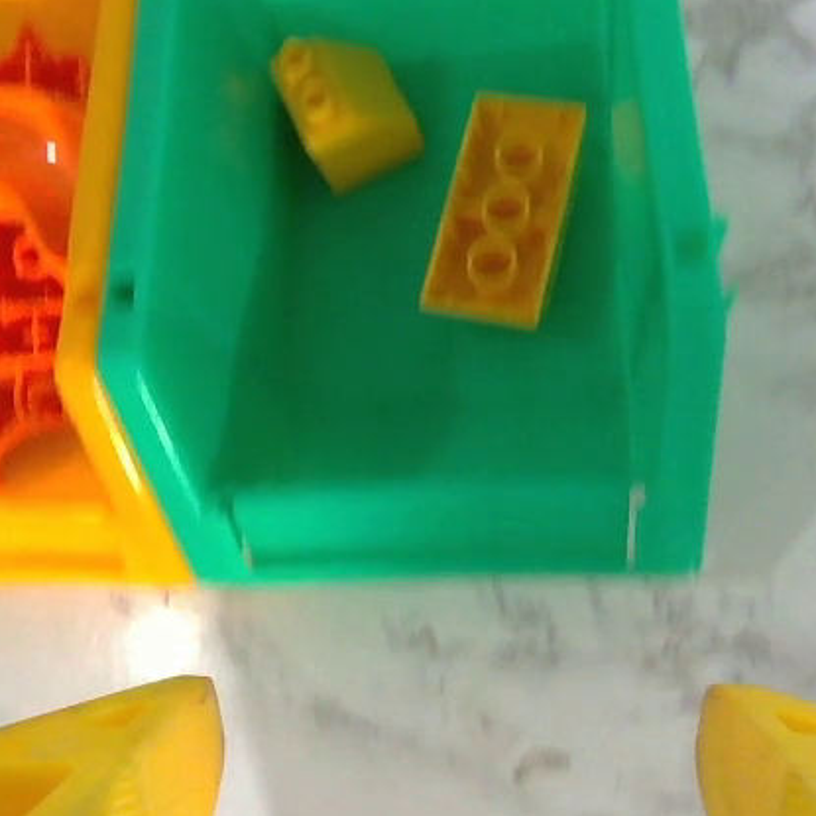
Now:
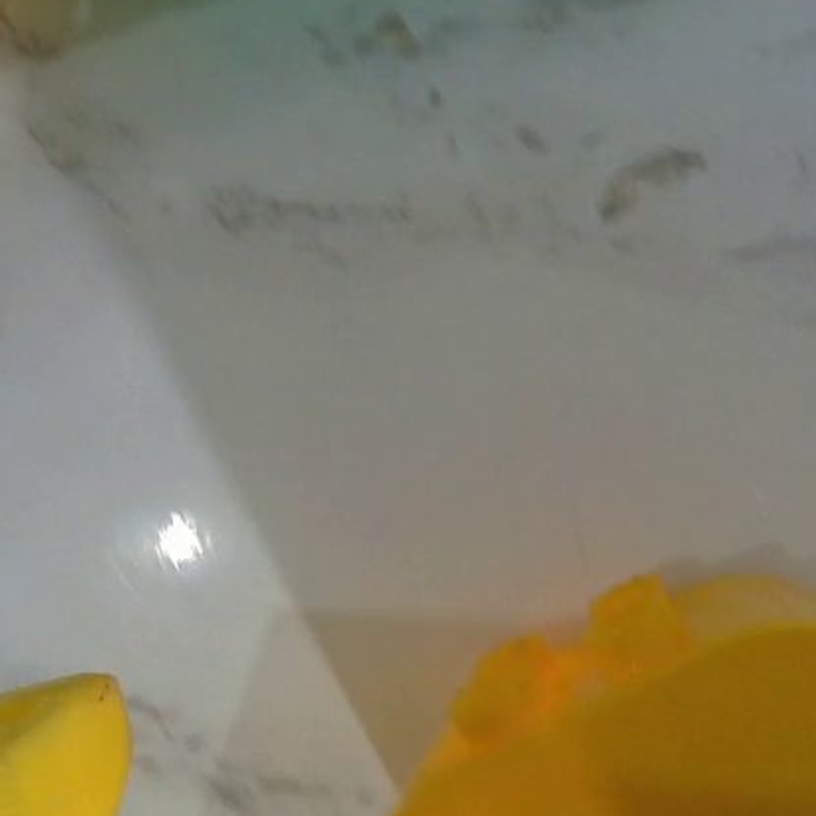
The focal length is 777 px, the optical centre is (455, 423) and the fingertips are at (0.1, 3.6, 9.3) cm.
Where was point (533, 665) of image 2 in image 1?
out of view
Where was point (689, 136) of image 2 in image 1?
[564, 747]
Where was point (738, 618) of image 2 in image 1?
out of view
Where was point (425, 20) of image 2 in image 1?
[445, 637]
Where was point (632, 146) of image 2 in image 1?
[535, 744]
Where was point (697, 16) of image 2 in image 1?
[581, 683]
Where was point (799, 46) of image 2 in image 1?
[627, 716]
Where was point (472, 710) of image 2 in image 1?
out of view
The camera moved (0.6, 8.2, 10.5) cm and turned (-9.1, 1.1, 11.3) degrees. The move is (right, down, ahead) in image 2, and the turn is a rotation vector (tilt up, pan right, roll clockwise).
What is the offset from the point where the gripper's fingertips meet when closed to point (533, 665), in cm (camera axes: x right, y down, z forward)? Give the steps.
Same point in image 1: out of view, so can't triangulate
Depth by eye ≈ 9.3 cm
Right of the camera = (x - centre x) * depth / focal length = (533 - 455) * 9.3 / 777 = 0.9 cm
Down from the camera = (y - centre y) * depth / focal length = (665 - 423) * 9.3 / 777 = 2.9 cm
Offset = (right, down, depth) - fingertips = (0.9, 2.9, 9.3) - (0.1, 3.6, 9.3) = (0.8, -0.7, 0.0) cm
Is that point where the fingertips would close? yes
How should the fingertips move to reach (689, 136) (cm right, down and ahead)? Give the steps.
Same point in image 1: (564, 747)
Lens distortion: small
With the camera's turn undone = (564, 747) rotated by (9.1, -1.1, -11.3) degrees = (590, 586)
Shift in y = 586 - 136 = 450 px
Pixels from centre = 586 - 423 = 163 px
Depth = (focal length * move down - pixels from centre * move ahead) / shift = (777 * 8.2 - 163 * 10.5) / 450 = (6371.4 - 1711.5) / 450 = 4659.9 / 450 = 10.4 cm
Right of the camera = (x - centre x) * depth / focal length = (689 - 455) * 10.4 / 777 = 3.1 cm
Down from the camera = (y - centre y) * depth / focal length = (136 - 423) * 10.4 / 777 = -3.8 cm
Offset = (right, down, depth) - fingertips = (3.1, -3.8, 10.4) - (0.1, 3.6, 9.3) = (3.0, -7.4, 1.1) cm
Is that point where the fingertips would close? no
